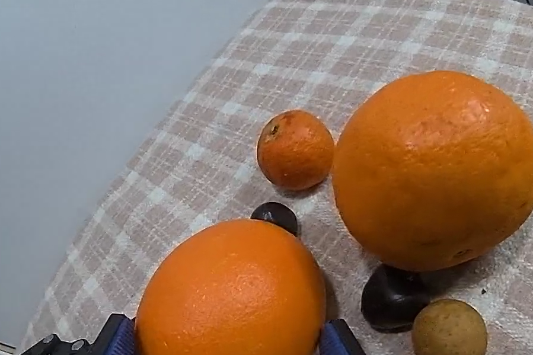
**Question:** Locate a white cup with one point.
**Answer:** Not in this picture

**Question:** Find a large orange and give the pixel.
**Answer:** (232,313)

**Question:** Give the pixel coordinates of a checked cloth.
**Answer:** (397,29)

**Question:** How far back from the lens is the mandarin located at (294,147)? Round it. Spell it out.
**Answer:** Sixteen centimetres

